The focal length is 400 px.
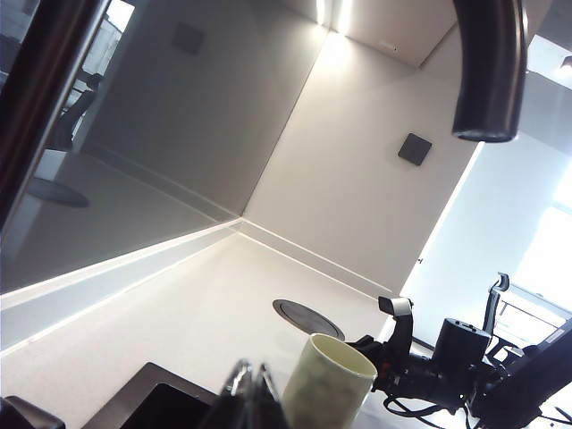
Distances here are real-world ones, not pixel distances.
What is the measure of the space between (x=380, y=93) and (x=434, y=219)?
443mm

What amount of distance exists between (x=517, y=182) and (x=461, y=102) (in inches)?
139.97

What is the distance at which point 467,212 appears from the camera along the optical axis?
10.875ft

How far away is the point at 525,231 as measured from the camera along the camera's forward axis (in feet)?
10.799

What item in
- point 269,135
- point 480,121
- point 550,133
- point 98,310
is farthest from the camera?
point 550,133

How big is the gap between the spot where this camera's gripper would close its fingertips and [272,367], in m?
0.506

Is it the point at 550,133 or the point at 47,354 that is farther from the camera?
the point at 550,133

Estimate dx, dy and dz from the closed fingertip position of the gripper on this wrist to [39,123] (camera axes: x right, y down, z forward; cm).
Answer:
(-10.0, -7.8, 8.1)

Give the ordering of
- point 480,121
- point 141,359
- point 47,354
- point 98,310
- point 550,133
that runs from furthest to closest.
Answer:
point 550,133 → point 98,310 → point 141,359 → point 47,354 → point 480,121

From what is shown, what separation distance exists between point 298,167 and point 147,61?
0.911 metres

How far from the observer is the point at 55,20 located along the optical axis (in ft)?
0.551

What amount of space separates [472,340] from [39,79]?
56.5 centimetres

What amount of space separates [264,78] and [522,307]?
11.097ft

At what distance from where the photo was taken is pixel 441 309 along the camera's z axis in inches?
134.22

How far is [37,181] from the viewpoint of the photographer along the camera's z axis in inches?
14.13

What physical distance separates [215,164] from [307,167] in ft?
1.799

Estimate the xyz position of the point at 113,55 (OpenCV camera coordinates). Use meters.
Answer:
(-0.171, -0.152, 0.389)

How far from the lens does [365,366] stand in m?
0.464

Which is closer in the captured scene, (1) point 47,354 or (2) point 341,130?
(1) point 47,354

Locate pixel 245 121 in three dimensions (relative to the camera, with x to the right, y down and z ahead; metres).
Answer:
(-0.108, -0.211, 0.903)

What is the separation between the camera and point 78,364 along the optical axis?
0.394 m

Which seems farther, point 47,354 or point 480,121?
point 47,354

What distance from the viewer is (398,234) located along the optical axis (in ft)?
4.381

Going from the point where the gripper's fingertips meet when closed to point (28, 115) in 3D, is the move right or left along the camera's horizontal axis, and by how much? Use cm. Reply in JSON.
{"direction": "left", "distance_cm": 10.3}

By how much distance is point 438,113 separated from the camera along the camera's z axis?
1.291m

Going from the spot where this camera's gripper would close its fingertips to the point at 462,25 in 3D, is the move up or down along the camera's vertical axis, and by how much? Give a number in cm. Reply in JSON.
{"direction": "up", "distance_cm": 11.2}

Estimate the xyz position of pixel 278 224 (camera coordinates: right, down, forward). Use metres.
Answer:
(-0.051, 0.031, 1.369)
